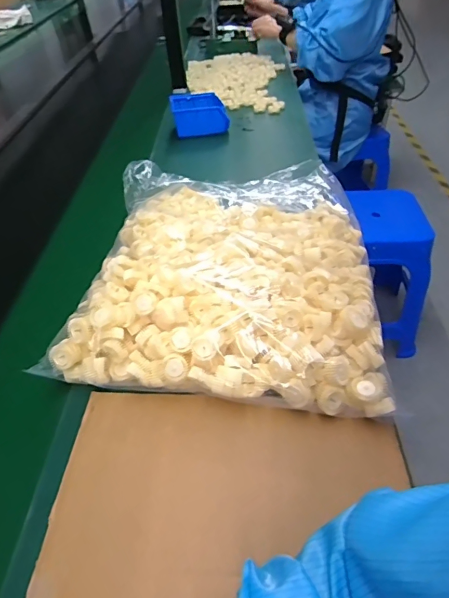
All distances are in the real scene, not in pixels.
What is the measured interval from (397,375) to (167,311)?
1.147 metres

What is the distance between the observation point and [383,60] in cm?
141.7

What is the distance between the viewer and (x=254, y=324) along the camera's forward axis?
473 millimetres

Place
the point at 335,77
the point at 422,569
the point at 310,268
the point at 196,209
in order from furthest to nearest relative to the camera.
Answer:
1. the point at 335,77
2. the point at 196,209
3. the point at 310,268
4. the point at 422,569

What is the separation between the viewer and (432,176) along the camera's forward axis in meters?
2.371

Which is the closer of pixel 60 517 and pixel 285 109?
pixel 60 517

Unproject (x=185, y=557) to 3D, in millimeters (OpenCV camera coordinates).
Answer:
(-35, 234, 376)

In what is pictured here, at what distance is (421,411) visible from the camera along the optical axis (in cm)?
135.0

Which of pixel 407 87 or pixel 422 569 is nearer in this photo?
pixel 422 569

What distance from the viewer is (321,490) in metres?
0.420

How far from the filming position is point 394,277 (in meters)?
1.691

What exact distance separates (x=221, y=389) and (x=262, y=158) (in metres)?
0.684

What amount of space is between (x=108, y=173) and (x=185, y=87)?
2.079 ft

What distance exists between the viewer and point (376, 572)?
0.258 meters

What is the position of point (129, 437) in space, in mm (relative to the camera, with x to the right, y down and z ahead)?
(-104, 152, 457)

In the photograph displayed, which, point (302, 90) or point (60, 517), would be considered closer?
point (60, 517)

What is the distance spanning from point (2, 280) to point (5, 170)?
1.624ft

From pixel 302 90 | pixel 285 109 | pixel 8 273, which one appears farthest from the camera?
pixel 8 273

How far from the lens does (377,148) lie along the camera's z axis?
1.782 m

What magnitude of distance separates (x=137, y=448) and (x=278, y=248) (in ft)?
1.042

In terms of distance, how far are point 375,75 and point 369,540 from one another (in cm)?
157.6

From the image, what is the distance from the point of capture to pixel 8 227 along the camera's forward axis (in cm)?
188.7

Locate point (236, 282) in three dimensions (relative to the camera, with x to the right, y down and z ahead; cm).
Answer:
(1.5, -2.2, 53.2)
